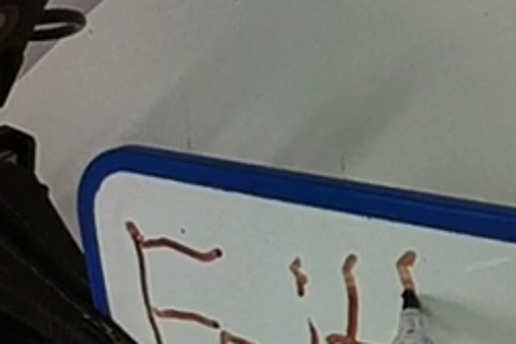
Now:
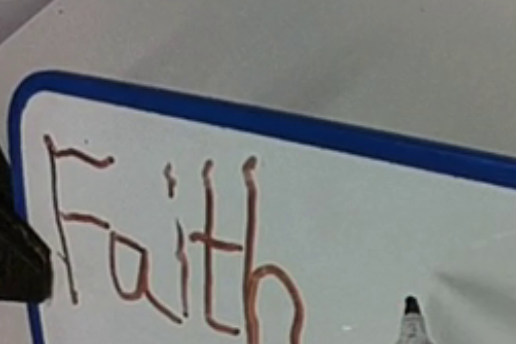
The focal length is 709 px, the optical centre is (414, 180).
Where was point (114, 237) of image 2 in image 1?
[225, 338]
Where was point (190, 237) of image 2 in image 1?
[327, 340]
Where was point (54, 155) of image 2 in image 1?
[141, 245]
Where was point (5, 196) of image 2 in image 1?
[80, 287]
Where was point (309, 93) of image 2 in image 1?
[373, 112]
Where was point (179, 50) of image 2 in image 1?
[225, 70]
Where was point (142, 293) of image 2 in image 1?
out of view
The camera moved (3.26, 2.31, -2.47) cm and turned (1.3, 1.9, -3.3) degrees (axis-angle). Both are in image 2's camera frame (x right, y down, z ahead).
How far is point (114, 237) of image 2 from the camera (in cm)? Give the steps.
In image 1: (225, 338)
Lens distortion: too large to triangulate
Estimated depth ≈ 18.7 cm
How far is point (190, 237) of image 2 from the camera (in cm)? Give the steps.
In image 1: (327, 340)
Lens distortion: too large to triangulate
Estimated depth ≈ 17.5 cm
